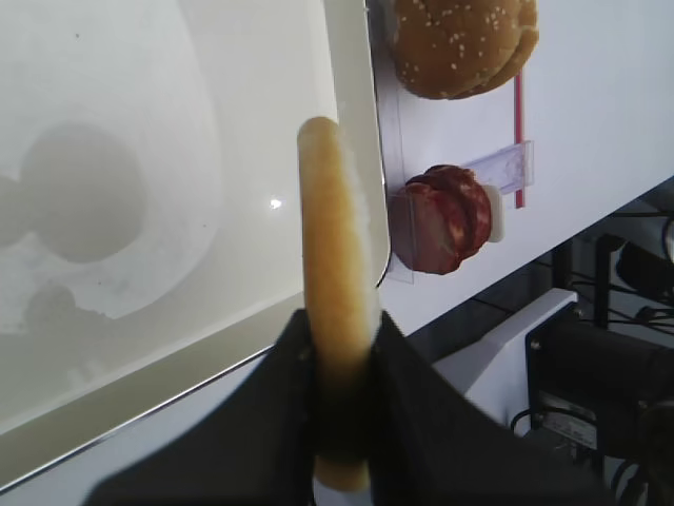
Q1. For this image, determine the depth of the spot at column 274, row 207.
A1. 28.7 centimetres.

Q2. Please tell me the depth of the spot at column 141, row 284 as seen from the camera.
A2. 24.5 centimetres.

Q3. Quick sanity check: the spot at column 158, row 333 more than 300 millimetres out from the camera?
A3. Nope.

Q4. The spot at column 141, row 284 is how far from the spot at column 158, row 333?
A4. 2.7 centimetres.

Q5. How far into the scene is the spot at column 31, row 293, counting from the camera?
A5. 21.6 centimetres.

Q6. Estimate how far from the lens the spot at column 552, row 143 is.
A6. 46.9 centimetres.

